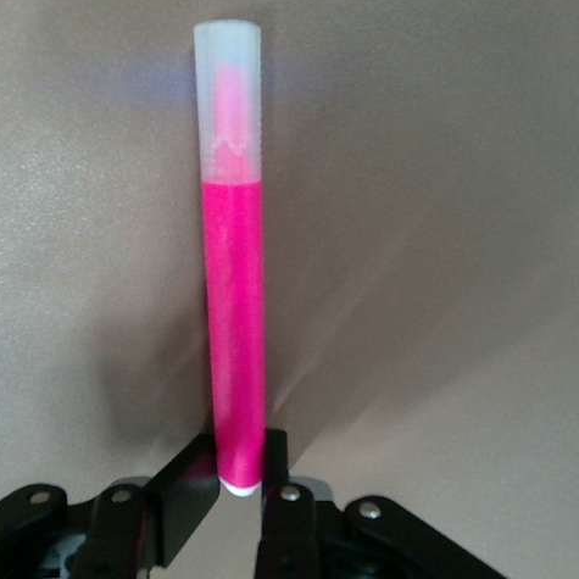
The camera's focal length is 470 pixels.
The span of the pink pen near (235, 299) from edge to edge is 16 mm.
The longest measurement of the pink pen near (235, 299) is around 132 mm.
